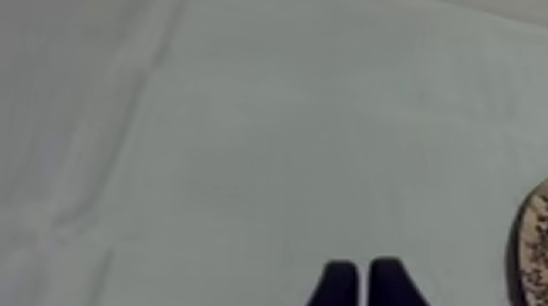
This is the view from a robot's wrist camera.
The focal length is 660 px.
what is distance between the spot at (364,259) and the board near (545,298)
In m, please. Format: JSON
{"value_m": 0.112}
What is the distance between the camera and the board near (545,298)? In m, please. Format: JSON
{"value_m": 0.361}
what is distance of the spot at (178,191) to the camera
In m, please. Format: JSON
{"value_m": 0.392}
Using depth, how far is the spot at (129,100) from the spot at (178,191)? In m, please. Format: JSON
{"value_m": 0.094}
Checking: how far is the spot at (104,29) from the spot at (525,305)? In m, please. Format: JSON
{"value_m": 0.376}
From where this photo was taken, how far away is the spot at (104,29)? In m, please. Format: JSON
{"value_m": 0.513}
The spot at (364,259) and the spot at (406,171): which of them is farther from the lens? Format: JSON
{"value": "spot at (406,171)"}
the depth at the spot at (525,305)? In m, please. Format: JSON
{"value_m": 0.366}
